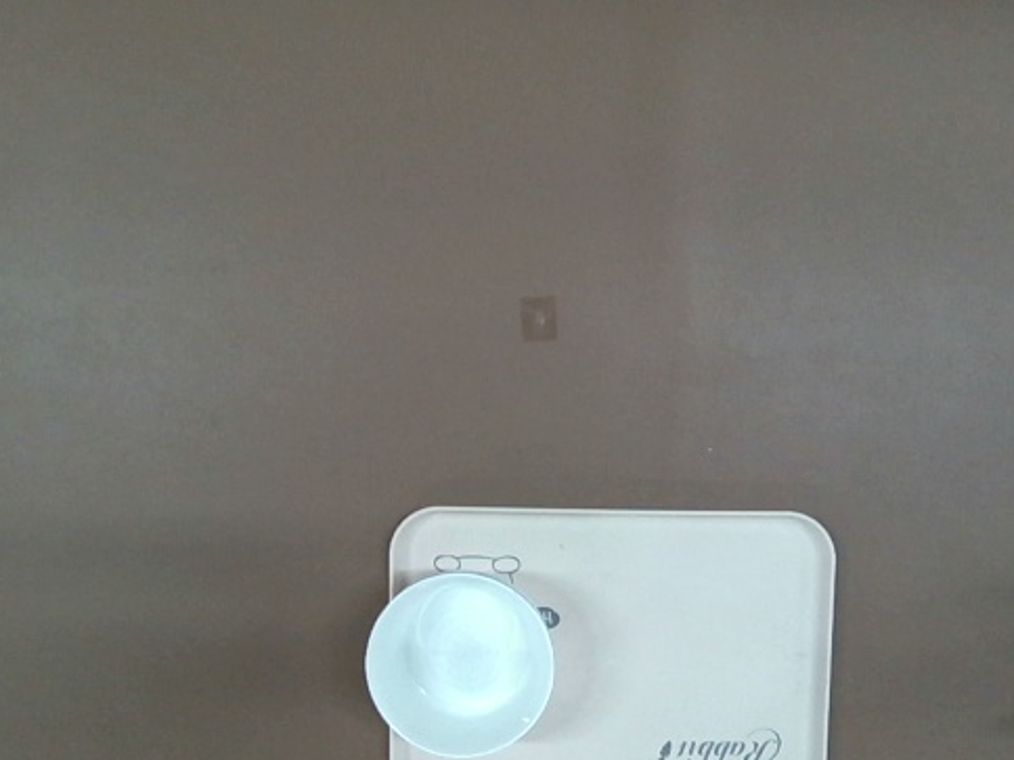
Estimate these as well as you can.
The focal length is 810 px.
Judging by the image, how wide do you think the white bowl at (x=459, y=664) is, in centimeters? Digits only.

11.7

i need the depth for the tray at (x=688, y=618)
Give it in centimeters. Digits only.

56.6

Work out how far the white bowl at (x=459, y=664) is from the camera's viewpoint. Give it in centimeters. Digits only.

55.3

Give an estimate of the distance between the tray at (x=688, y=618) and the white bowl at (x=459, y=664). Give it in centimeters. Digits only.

16.1

